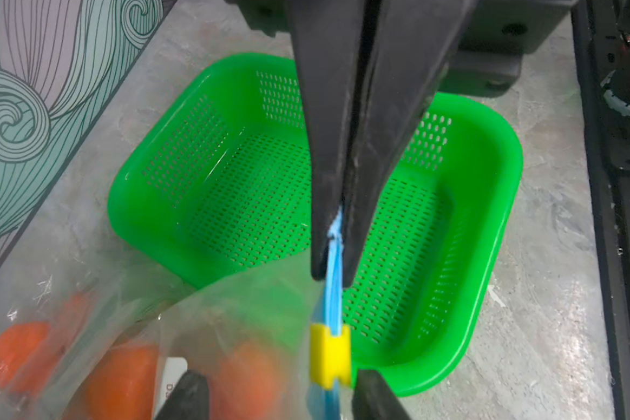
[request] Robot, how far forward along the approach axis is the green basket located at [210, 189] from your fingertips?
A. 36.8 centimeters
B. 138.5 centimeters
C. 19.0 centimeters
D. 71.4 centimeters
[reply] A. 36.8 centimeters
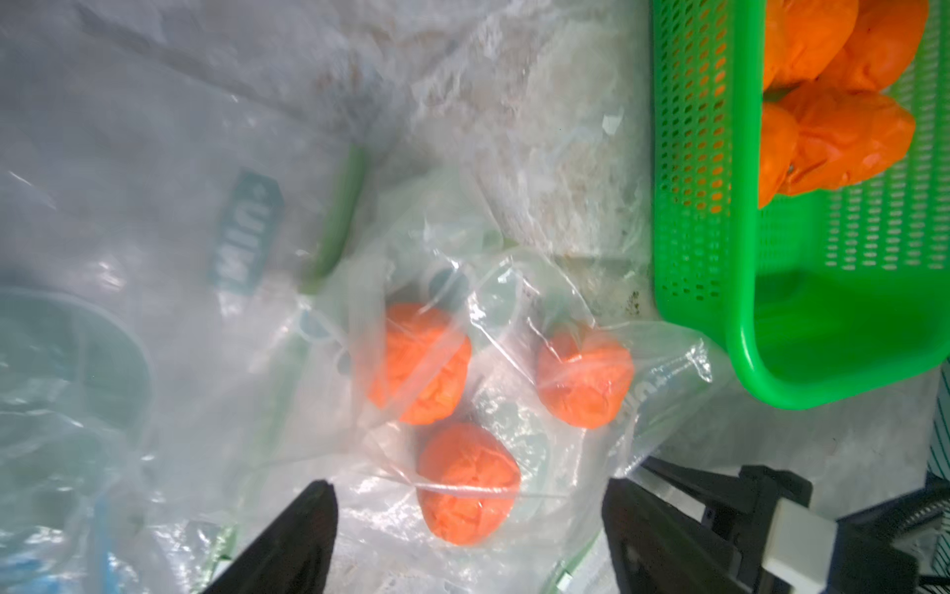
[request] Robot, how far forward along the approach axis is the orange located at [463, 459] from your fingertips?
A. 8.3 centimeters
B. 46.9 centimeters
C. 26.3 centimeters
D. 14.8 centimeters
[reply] A. 8.3 centimeters
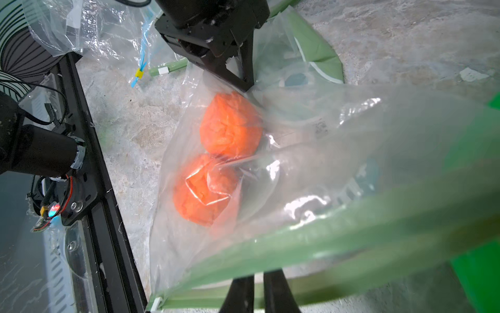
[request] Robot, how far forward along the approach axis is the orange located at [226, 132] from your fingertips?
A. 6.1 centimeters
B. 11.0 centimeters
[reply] B. 11.0 centimeters
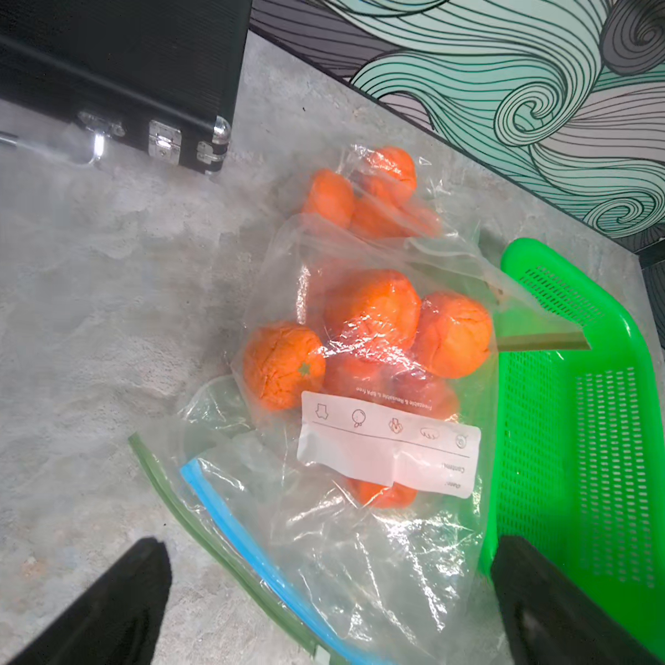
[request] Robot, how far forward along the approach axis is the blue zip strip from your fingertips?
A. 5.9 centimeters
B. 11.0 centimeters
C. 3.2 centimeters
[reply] B. 11.0 centimeters
